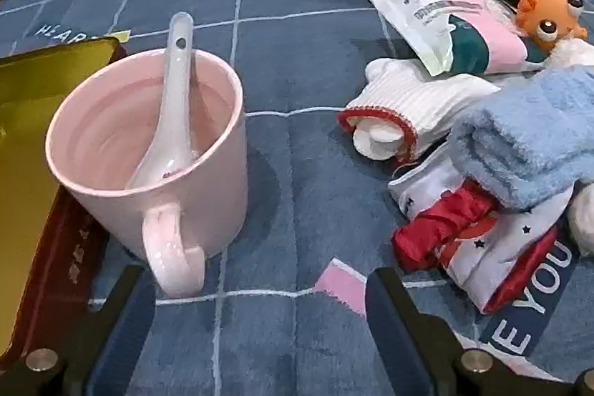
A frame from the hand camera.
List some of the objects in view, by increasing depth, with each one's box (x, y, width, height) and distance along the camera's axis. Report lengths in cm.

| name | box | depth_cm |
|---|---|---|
| red and white cloth | [389, 148, 184, 165] | 17.4 |
| white rolled sock | [340, 58, 158, 103] | 21.8 |
| pink mug | [45, 49, 203, 248] | 22.3 |
| white spoon | [127, 12, 68, 176] | 22.9 |

